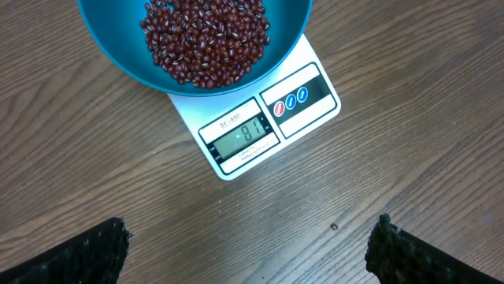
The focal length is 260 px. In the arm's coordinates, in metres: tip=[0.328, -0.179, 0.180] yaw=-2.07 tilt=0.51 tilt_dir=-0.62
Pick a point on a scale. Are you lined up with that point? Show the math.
Scale: pixel (246, 122)
Where the gripper would land: (240, 181)
Offset right in the picture ≈ 0.004 m
Offset up in the picture ≈ 0.061 m
Picture right, in the arm's axes = (cos(yaw), sin(yaw)) = (cos(-2.07), sin(-2.07)) = (-0.479, -0.878)
Picture up, in the arm's axes = (-sin(yaw), cos(yaw)) = (0.878, -0.479)
Move = offset right × picture right + offset up × picture up = 0.004 × (-0.479, -0.878) + 0.061 × (0.878, -0.479) = (0.052, -0.033) m
New position = tip + move = (0.328, -0.179) + (0.052, -0.033) = (0.380, -0.212) m
Length of the move = √(0.052² + (-0.033)²) = 0.062 m
Lined up (within 0.02 m)? 0.062 ≥ 0.02, so no
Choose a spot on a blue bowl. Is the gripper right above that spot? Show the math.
Blue bowl: pixel (113, 16)
Where the gripper would land: (240, 181)
Offset right in the picture ≈ -0.107 m
Offset up in the picture ≈ 0.139 m
Picture right, in the arm's axes = (cos(yaw), sin(yaw)) = (cos(-2.07), sin(-2.07)) = (-0.479, -0.878)
Picture up, in the arm's axes = (-sin(yaw), cos(yaw)) = (0.878, -0.479)
Move = offset right × picture right + offset up × picture up = -0.107 × (-0.479, -0.878) + 0.139 × (0.878, -0.479) = (0.173, 0.027) m
New position = tip + move = (0.328, -0.179) + (0.173, 0.027) = (0.501, -0.152) m
Length of the move = √(0.173² + 0.027²) = 0.175 m
Lined up (within 0.02 m)? 0.175 ≥ 0.02, so no
